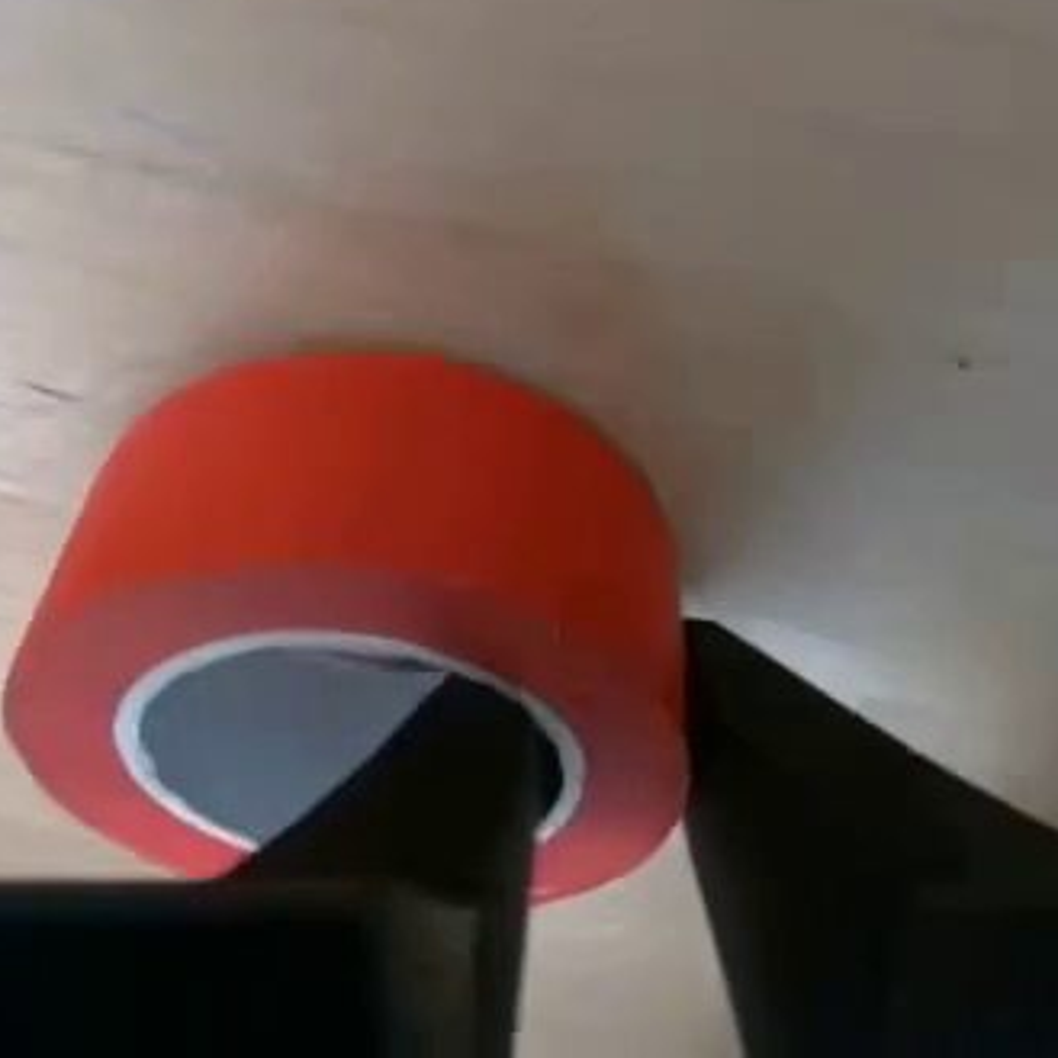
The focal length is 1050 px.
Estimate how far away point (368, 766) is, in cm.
7.2
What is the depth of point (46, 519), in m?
0.12
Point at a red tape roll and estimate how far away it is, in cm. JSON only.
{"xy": [371, 506], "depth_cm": 7.9}
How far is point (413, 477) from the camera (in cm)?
8.1
